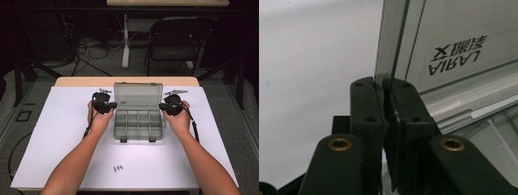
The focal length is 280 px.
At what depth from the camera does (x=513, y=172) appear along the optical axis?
124 mm

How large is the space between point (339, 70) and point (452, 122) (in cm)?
8.3

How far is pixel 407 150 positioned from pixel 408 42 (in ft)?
0.12

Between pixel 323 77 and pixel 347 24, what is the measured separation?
4.7 centimetres

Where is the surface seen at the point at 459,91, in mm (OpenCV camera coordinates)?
(32, -3, 130)

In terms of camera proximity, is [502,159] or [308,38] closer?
[502,159]

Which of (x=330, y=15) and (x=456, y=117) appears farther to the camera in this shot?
(x=330, y=15)

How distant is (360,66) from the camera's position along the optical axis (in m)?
0.18

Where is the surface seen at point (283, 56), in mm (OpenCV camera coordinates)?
(-66, -25, 171)

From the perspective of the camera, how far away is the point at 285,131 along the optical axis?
149mm

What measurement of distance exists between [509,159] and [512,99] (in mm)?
29

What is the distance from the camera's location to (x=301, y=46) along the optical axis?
0.18m

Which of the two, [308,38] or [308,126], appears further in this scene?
[308,38]

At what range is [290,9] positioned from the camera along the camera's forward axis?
189mm

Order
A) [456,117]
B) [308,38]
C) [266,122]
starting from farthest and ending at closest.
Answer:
[308,38] > [266,122] > [456,117]

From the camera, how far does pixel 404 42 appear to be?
0.10 metres

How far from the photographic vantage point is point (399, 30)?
0.306 ft

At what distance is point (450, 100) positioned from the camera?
127 mm

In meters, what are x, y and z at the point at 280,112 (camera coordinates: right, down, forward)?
(-0.061, 0.008, 0.154)

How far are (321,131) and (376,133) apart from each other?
0.254ft

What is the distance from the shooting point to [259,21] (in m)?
0.18

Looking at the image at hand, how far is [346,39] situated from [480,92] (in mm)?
96

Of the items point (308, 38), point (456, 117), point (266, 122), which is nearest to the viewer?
point (456, 117)
